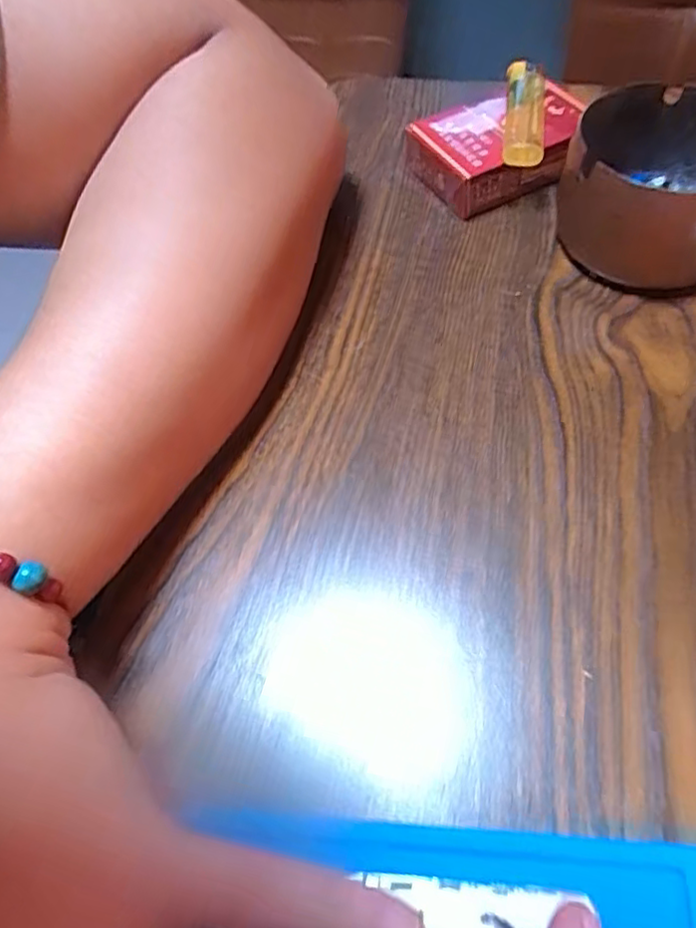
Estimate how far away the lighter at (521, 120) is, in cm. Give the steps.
Opposite edges: (525, 61), (522, 168)
True size ≈ 5.4 cm
Apparent size = √((525 − 522)² + (168 − 61)²) = 107 px
Focal length ≈ 620 px
Distance from the camera = focal length × true size ÷ apparent size = 620 × 5.4 ÷ 107 = 31.3 cm
